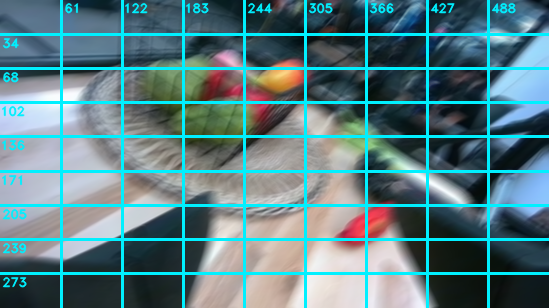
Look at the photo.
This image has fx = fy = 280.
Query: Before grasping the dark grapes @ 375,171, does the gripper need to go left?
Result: no
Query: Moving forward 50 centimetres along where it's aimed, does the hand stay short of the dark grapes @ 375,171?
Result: no
